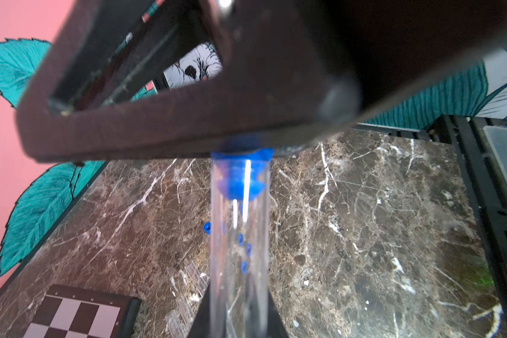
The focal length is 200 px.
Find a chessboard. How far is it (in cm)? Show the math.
Pixel: (82, 320)
Endpoints: (33, 318), (135, 318)
Size in pixels = 135 - 33 = 102 px
True size ~ 14.7 cm
Depth = focal length * true size / size in pixels = 200 * 14.7 / 102 = 28.8 cm
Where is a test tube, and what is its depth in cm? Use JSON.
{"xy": [234, 294], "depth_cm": 5.8}
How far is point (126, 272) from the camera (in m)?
0.333
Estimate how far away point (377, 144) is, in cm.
41.4
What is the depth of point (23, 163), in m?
0.371
